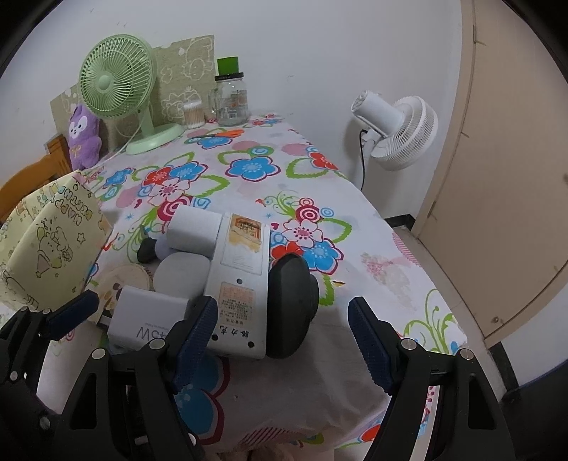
- Which one's further back, the black mouse or the white fan?
- the white fan
- Need depth of the long white box from the camera.
- 15.0 cm
- Can I get the width of the black mouse?
- 3.4 cm
